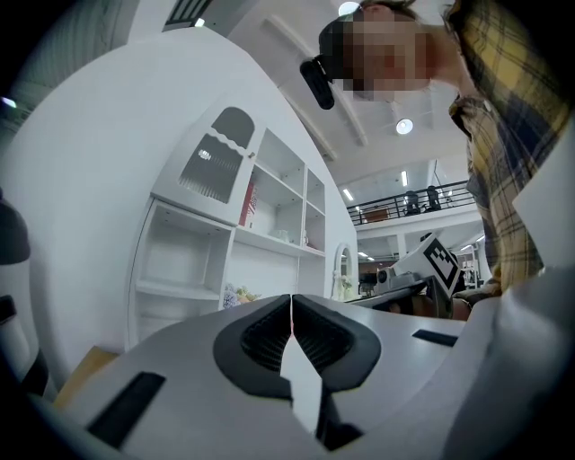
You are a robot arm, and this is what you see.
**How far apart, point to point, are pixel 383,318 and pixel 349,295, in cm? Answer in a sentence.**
Taking depth into account, pixel 383,318 and pixel 349,295 are 170.6 centimetres apart.

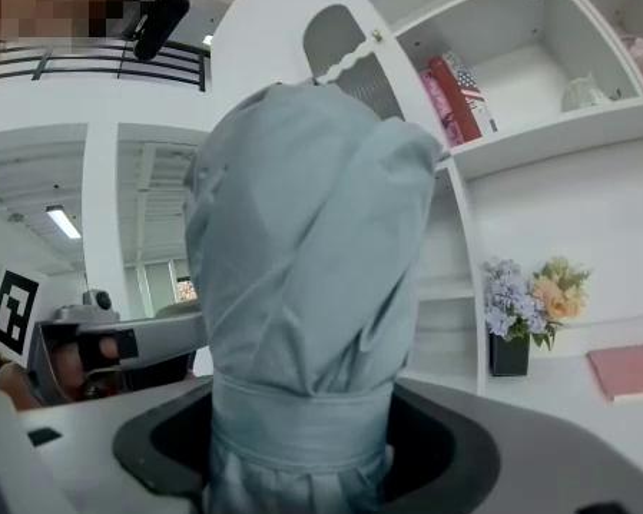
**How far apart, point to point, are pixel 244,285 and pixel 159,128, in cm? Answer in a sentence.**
Taking depth into account, pixel 244,285 and pixel 159,128 are 179.3 centimetres apart.

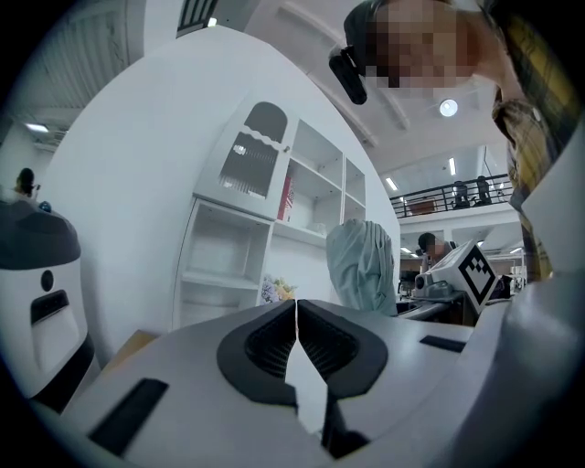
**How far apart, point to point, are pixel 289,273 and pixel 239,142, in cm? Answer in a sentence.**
Taking depth into account, pixel 289,273 and pixel 239,142 are 71.1 centimetres apart.

